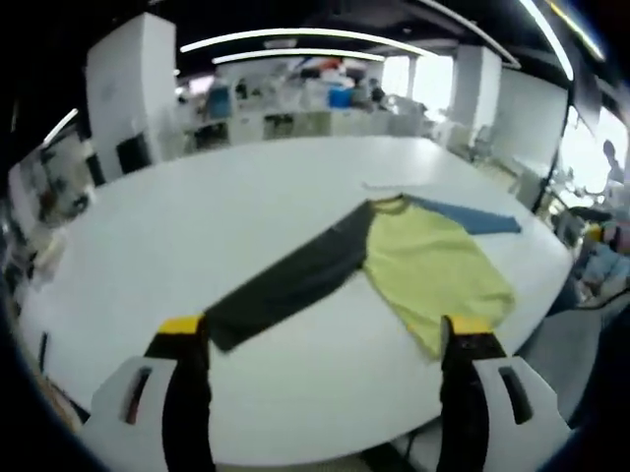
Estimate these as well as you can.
Of the strip at pixel x=378, y=186 and the white round table at pixel x=197, y=211, which sits deeper in the scene? Tell me briefly.

the strip

Of pixel x=493, y=248 and pixel x=371, y=120, which sits deeper in the scene? Tell me briefly.

pixel x=371, y=120

Of pixel x=436, y=78 and pixel x=258, y=182, which sits deeper in the scene? Tell me briefly.

pixel x=436, y=78

